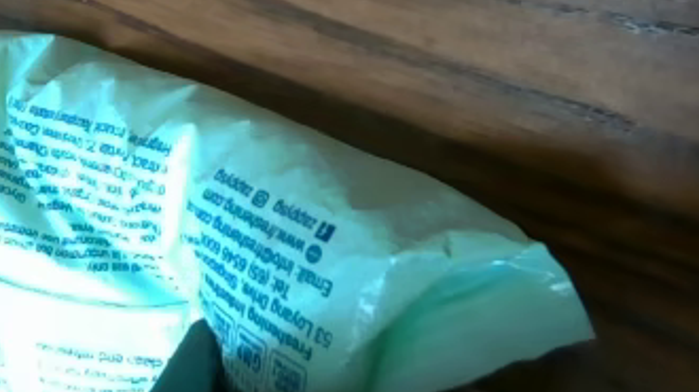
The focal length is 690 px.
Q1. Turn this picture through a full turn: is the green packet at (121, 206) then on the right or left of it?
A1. left

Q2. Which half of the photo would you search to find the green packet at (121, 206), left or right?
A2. left

